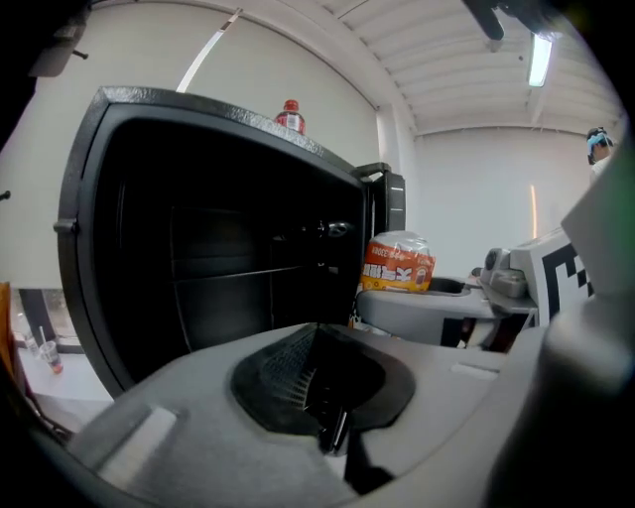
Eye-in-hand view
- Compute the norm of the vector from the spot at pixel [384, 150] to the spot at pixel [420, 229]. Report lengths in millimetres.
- 1373 millimetres
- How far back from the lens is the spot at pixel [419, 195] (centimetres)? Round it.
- 205 centimetres
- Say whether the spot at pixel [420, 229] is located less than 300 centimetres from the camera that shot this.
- Yes
